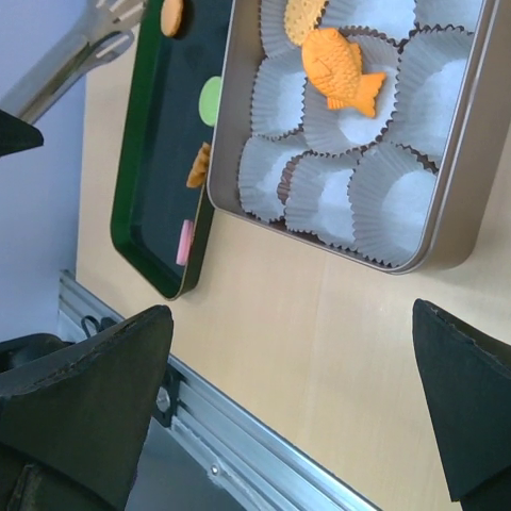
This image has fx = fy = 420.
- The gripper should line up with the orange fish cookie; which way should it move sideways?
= right
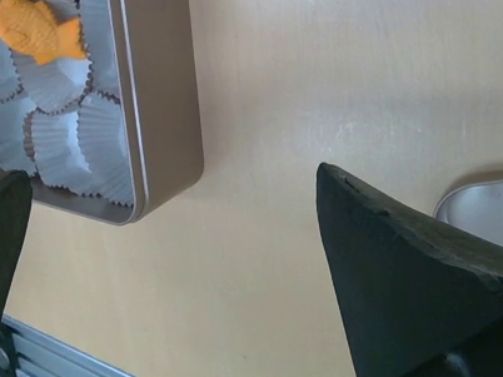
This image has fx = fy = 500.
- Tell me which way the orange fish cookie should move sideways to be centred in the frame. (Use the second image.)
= right
